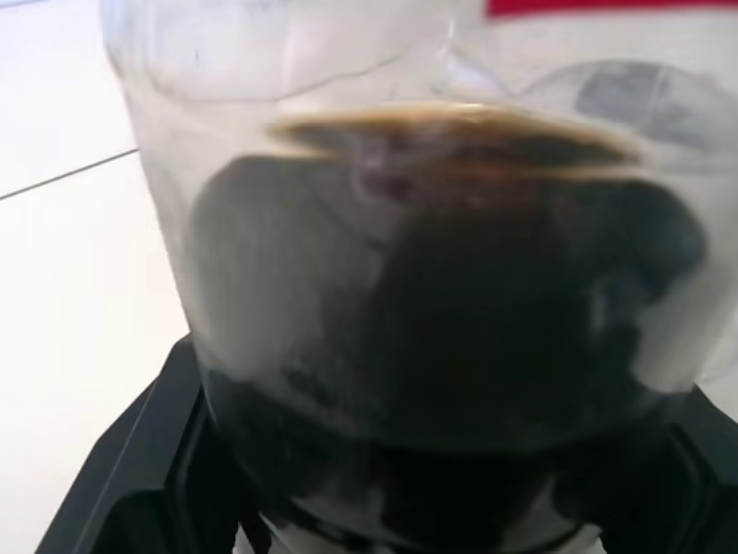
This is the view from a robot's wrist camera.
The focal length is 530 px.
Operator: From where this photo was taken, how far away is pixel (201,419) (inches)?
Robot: approx. 2.5 in
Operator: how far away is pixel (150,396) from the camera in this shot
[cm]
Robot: approx. 7.3 cm
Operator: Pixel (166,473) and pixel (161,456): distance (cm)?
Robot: approx. 0.3 cm
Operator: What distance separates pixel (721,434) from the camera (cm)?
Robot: approx. 7.1 cm
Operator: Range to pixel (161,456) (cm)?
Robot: approx. 6.2 cm
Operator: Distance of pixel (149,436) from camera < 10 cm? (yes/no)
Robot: yes
